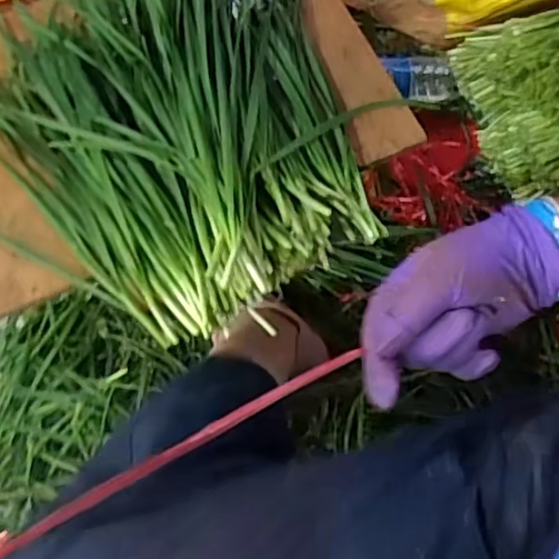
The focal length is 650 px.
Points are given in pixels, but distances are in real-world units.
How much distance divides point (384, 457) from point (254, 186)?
0.237 meters

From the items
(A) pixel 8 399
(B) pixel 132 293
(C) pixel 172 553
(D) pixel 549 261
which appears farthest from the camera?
(A) pixel 8 399

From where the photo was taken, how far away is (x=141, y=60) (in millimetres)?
595

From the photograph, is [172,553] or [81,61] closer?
[172,553]

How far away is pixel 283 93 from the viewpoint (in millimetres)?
606

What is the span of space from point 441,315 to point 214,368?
0.306 meters

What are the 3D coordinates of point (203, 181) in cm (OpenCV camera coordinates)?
(-6.1, -7.9, 52.2)

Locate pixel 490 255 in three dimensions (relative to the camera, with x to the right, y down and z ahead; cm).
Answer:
(12.0, -1.3, 36.5)

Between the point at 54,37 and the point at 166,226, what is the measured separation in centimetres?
25.7

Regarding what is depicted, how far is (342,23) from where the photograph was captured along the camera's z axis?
68.1cm

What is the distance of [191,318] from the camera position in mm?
566

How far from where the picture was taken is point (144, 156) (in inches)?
21.95

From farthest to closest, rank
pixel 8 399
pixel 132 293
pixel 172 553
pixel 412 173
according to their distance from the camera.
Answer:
pixel 412 173, pixel 8 399, pixel 132 293, pixel 172 553

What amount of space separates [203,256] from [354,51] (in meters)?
0.279

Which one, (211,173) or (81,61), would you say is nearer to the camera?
(211,173)

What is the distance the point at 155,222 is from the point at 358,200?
180 mm

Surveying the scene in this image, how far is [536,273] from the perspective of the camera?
0.362 metres

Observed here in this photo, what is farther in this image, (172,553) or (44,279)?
(44,279)

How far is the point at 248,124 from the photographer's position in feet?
1.830

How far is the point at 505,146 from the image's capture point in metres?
0.774

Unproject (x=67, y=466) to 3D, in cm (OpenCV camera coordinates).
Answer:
(-23.1, 20.4, 72.4)

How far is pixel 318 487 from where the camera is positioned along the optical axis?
400mm

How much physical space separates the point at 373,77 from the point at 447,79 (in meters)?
0.334
